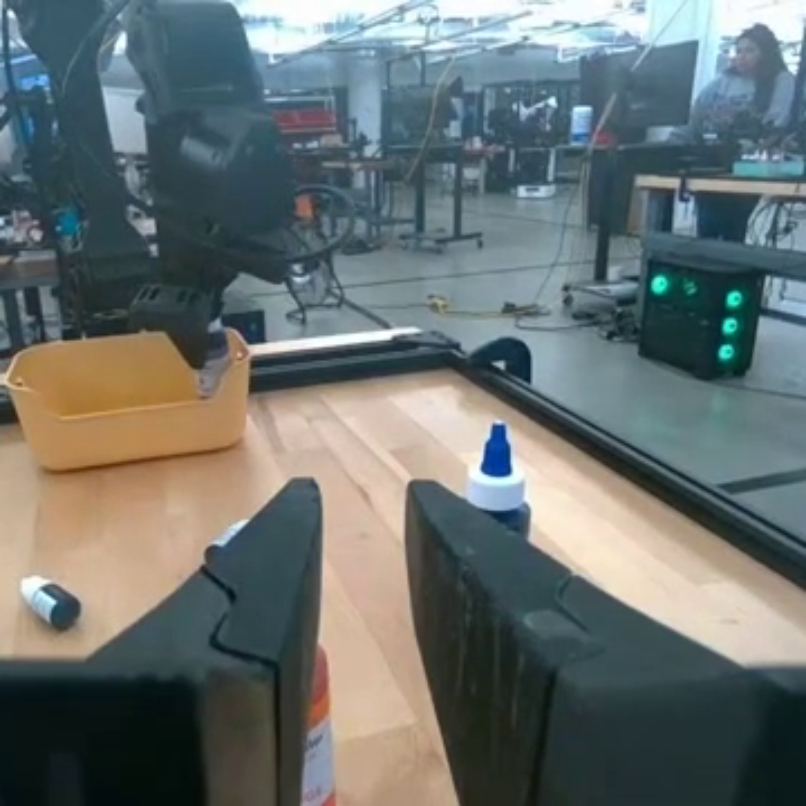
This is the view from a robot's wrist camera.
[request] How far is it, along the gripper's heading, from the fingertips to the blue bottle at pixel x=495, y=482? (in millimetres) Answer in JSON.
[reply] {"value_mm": 216}
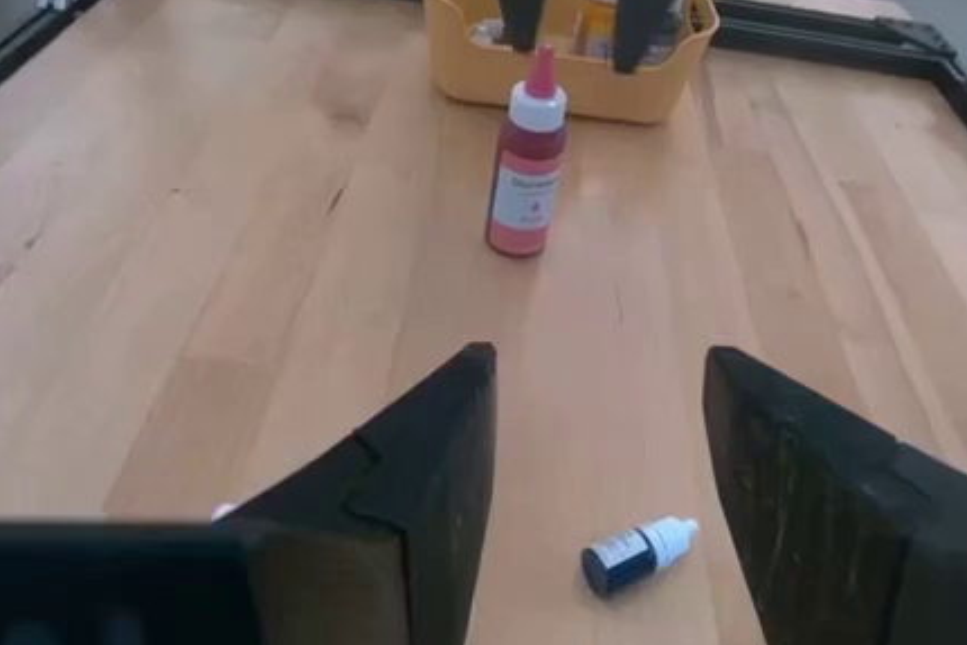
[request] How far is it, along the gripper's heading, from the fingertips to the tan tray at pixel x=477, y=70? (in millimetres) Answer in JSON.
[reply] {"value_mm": 412}
